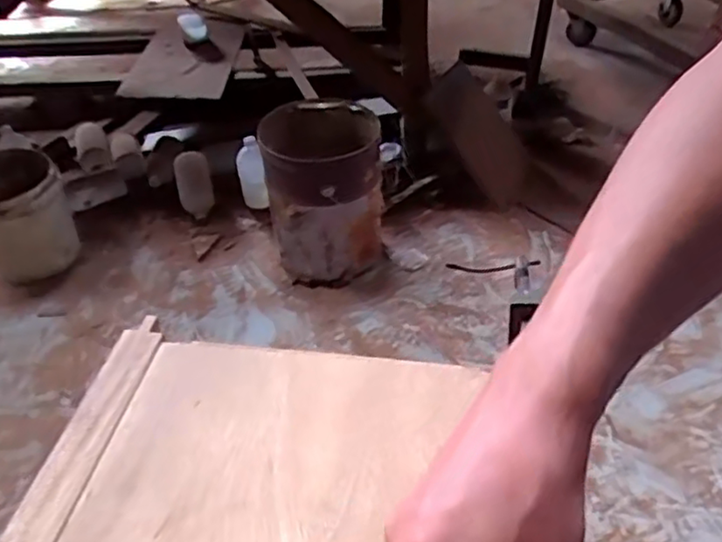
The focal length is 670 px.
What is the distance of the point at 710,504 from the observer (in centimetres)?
121.3

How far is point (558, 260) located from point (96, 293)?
1144 millimetres

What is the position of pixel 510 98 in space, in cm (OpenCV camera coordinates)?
(47.2, -54.3, 210.0)

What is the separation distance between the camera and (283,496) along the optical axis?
1.447 ft

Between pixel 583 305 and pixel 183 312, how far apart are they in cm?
141.7

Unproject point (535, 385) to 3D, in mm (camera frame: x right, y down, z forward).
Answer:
(71, 47, 273)

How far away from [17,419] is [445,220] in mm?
1114

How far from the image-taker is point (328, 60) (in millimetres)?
2263

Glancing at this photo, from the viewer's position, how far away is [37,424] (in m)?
1.358

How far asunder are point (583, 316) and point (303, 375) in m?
0.280

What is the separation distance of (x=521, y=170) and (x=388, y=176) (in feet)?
1.353

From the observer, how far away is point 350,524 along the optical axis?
0.427m

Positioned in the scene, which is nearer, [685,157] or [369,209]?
[685,157]

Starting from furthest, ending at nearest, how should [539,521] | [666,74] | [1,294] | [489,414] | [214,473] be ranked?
[666,74], [1,294], [214,473], [489,414], [539,521]

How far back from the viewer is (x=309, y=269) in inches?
64.83

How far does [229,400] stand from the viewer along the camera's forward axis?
49.3 centimetres

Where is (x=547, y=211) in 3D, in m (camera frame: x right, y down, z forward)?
(0.536, -0.170, 1.918)

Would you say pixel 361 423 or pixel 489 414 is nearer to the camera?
pixel 489 414

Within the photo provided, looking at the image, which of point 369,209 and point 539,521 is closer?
point 539,521

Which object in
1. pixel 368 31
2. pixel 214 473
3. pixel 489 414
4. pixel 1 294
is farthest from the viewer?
pixel 368 31

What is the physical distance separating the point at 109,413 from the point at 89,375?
3.544ft

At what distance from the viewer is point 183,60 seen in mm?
1982

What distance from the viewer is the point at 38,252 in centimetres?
160.9
